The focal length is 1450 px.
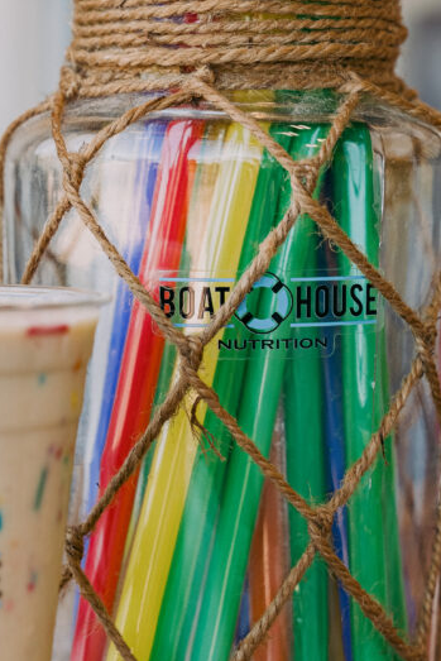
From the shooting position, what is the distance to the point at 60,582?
18.2 inches

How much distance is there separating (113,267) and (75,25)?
116 mm

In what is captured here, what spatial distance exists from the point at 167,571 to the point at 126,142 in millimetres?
163

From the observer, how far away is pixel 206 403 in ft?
1.68

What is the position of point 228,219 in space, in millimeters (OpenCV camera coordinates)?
(3, -41, 531)

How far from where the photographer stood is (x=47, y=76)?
384 cm

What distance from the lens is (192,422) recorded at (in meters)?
0.53

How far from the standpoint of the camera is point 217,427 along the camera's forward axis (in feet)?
1.76

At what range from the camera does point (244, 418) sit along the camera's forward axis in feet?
1.77

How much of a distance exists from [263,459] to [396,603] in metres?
0.11

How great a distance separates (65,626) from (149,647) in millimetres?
53

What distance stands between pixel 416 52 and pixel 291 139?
2300 mm

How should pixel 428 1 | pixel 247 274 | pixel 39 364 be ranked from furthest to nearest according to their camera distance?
1. pixel 428 1
2. pixel 247 274
3. pixel 39 364

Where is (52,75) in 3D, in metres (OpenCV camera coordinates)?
(-0.44, -0.66, 3.74)

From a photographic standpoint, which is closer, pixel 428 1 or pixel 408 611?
pixel 408 611

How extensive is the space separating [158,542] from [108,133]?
0.15m

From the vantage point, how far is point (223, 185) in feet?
1.76

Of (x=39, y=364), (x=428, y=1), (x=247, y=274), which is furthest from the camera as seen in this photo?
(x=428, y=1)

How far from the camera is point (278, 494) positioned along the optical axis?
1.79 feet

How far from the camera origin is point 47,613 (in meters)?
0.45

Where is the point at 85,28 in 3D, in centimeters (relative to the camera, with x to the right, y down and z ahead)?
(-5, -12, 58)

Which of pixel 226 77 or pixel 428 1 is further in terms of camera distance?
pixel 428 1

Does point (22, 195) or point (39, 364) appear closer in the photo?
point (39, 364)
